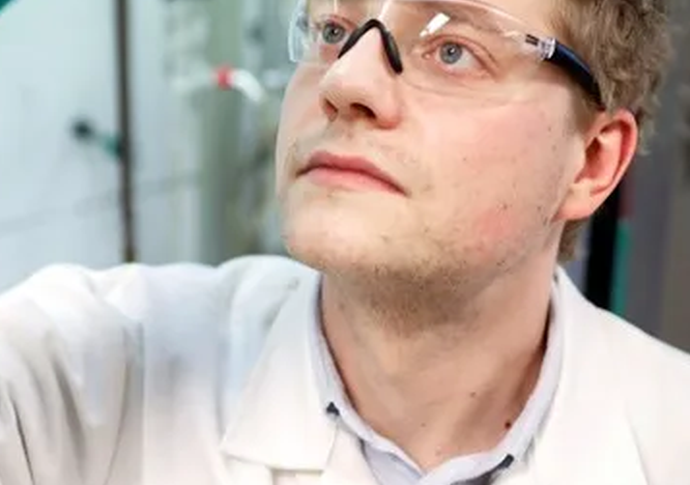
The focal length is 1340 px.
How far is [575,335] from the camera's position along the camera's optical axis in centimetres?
144

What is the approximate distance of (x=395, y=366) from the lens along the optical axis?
1351mm

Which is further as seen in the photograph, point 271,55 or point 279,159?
point 271,55

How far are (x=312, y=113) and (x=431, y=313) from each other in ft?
0.75

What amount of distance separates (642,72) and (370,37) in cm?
37

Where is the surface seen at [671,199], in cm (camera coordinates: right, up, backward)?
(59, 8, -249)

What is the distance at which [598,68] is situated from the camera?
4.46 ft

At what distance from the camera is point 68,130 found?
3.13m

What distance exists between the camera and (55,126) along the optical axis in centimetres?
311

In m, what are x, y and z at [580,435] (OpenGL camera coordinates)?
(0.23, -0.19, -1.37)

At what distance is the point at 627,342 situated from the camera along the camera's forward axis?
1475 millimetres

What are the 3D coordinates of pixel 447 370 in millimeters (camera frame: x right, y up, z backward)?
(101, -128, -1365)

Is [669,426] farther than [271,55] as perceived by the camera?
No

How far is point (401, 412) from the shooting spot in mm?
1379

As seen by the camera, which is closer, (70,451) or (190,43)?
(70,451)

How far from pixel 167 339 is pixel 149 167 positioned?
201 centimetres

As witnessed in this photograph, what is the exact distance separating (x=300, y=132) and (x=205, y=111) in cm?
217

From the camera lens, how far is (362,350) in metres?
1.37

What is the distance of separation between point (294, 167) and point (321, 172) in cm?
4

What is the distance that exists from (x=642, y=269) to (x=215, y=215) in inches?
50.9

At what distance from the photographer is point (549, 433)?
4.47 ft
